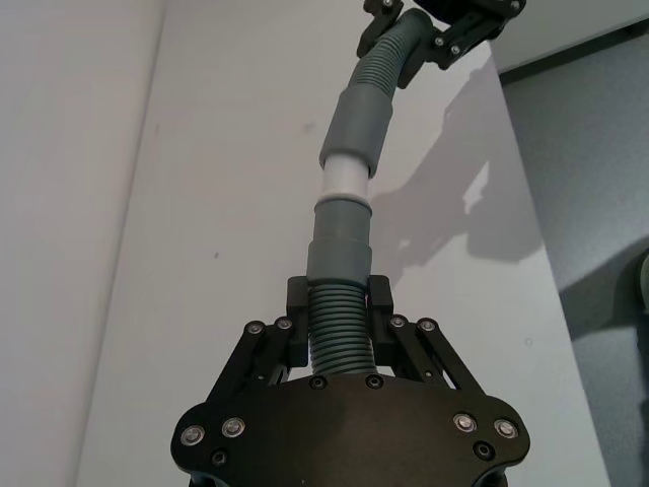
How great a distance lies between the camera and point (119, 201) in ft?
1.544

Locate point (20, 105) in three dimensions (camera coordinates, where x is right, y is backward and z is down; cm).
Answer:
(-28.8, -37.6, -13.3)

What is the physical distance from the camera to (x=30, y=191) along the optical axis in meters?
0.379

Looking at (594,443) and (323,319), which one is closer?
(323,319)

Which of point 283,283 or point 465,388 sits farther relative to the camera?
point 283,283

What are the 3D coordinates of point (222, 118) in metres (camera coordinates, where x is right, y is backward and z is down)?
(-0.116, -0.459, -0.146)

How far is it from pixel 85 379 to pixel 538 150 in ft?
3.188

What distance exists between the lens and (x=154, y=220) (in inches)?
17.29

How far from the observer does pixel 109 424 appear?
1.212ft

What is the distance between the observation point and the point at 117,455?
1.162ft

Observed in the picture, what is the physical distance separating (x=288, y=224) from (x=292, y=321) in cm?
22.4

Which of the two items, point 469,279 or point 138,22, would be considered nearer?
point 469,279

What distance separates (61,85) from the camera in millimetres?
415

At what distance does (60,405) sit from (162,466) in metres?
0.137

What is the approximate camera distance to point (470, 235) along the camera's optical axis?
30.6 centimetres

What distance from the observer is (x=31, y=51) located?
39.0 cm

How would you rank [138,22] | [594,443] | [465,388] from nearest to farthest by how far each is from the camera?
[465,388], [594,443], [138,22]

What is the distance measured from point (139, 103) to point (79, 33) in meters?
0.096

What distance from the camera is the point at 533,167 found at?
0.909m

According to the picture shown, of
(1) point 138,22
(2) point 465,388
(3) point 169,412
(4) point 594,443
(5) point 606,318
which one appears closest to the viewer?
(2) point 465,388

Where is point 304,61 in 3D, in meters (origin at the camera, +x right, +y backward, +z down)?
(-0.021, -0.444, -0.205)

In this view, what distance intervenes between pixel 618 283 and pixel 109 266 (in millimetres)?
880

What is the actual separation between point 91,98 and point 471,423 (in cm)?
50.3
